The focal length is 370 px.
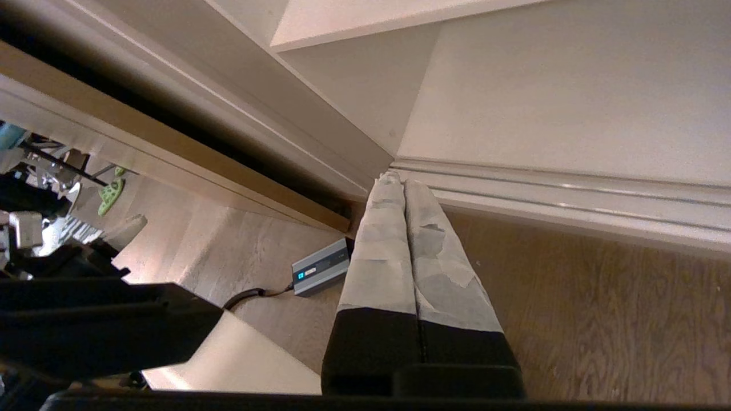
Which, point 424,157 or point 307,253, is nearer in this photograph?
point 424,157

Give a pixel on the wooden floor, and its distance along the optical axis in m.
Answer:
[617, 309], 0.680 m

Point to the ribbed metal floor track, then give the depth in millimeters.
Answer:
(571, 200), 721 millimeters

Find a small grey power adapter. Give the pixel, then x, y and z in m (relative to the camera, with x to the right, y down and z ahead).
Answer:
(321, 274), at (-0.132, 0.192, 1.053)

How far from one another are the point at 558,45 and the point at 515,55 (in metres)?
0.096

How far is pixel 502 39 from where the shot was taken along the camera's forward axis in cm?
92.9

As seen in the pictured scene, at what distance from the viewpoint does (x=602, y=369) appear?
2.172ft

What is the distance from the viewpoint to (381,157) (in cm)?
98.1

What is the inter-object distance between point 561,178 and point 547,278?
0.207 m

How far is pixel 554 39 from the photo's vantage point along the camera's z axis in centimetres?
84.6

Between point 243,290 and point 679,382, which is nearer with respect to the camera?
point 679,382

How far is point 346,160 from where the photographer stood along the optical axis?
0.897m

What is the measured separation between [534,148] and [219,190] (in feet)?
2.679

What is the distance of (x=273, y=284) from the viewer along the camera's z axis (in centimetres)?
123.1

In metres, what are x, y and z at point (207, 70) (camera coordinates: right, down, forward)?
(-0.269, -0.229, 0.615)

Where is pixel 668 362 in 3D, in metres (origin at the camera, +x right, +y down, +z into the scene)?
(0.509, 0.262, 0.617)

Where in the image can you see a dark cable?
(244, 296)

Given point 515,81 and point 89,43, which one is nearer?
point 89,43

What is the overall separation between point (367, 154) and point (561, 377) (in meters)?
0.636

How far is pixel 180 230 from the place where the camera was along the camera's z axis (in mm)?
1744

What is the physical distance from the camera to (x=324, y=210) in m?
1.019
